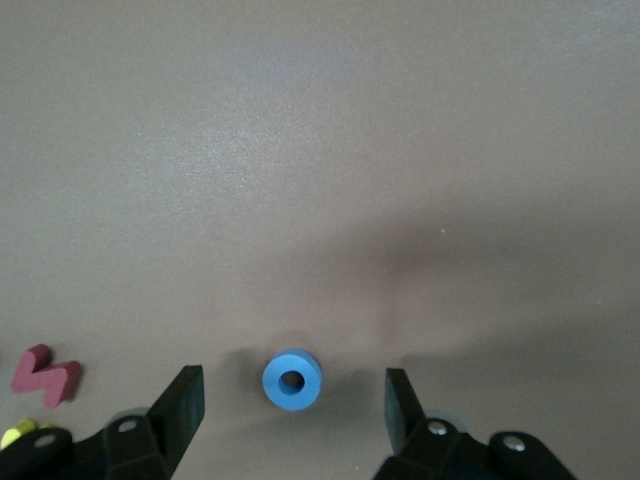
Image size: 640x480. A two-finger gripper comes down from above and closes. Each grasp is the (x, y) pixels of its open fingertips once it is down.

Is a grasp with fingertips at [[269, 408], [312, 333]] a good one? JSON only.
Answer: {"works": true}

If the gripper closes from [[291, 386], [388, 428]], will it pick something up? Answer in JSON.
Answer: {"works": false, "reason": "finger_hits_object"}

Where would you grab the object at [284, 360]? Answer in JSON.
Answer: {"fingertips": [[246, 353], [343, 394]]}

